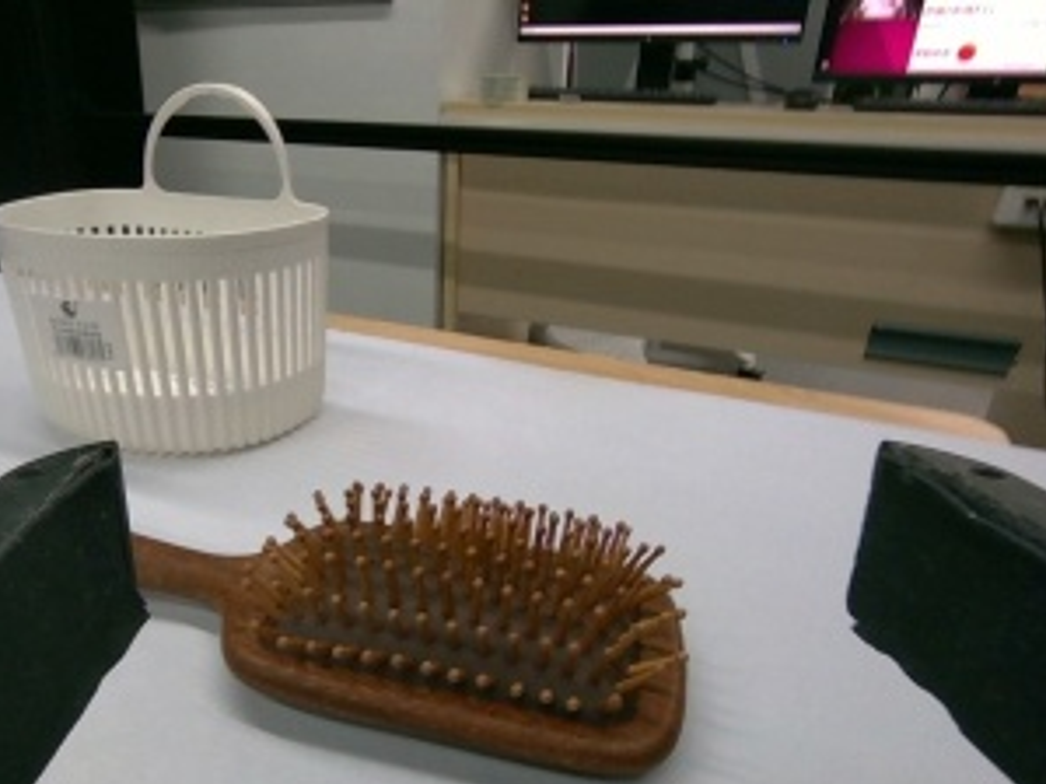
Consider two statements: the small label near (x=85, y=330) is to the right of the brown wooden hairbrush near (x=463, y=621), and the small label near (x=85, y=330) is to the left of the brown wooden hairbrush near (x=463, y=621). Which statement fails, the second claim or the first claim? the first claim
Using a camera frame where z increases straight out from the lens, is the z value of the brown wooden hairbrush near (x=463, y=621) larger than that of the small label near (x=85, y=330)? no
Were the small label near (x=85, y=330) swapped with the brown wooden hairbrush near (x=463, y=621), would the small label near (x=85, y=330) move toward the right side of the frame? yes
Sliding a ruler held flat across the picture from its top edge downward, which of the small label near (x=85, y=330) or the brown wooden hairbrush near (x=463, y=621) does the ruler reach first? the small label
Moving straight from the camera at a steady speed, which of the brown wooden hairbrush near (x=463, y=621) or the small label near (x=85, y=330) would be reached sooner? the brown wooden hairbrush
